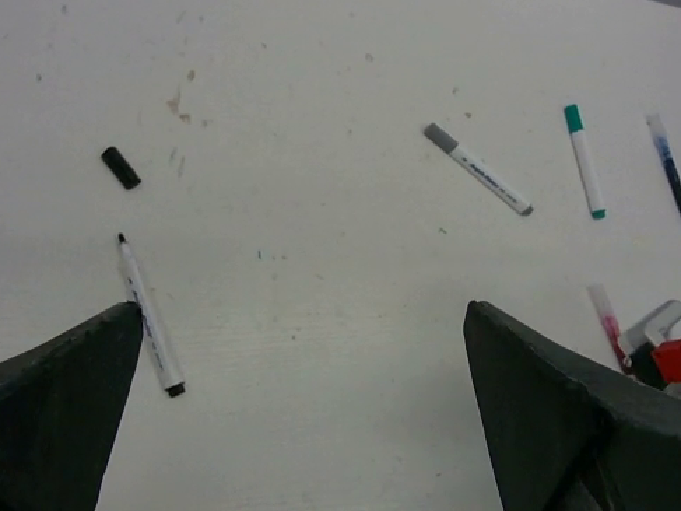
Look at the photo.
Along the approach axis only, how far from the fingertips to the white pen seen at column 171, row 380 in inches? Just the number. 3
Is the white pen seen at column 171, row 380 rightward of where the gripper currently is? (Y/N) N.
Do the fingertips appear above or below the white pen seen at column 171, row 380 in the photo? Above.
